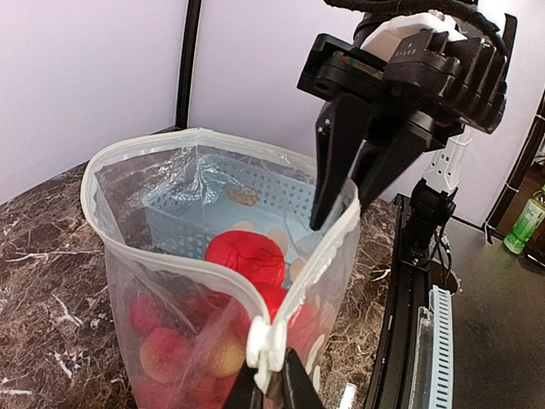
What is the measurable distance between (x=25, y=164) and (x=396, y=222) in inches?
33.18

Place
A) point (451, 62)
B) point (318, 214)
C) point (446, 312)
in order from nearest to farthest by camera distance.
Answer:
point (451, 62), point (318, 214), point (446, 312)

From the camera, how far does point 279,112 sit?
809 mm

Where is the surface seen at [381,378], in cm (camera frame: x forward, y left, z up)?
(30.9, -15.0, -22.1)

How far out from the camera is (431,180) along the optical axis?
0.463m

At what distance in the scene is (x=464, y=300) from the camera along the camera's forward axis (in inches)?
17.13

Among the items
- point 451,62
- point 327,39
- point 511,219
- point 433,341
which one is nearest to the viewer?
point 451,62

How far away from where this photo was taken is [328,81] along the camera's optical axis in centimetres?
13.8

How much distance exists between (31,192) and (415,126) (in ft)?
2.166

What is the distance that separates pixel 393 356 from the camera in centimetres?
33.3

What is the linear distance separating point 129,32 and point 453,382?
97.0 cm

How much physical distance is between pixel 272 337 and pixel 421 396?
0.348 meters

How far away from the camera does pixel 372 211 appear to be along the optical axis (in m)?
0.648

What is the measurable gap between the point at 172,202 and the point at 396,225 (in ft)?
1.776

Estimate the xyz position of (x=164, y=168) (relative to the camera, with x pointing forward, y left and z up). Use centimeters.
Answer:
(21.7, 7.8, 2.9)

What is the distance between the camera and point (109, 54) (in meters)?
0.580

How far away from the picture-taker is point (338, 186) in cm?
15.6

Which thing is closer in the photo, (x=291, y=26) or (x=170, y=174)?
(x=170, y=174)

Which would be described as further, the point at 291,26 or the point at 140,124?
the point at 140,124

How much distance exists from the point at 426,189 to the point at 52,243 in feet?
2.148

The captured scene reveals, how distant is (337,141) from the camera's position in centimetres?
14.7

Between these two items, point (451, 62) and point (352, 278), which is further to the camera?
point (352, 278)

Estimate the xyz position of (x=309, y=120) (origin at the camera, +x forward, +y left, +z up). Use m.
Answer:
(0.784, -0.123, 0.237)
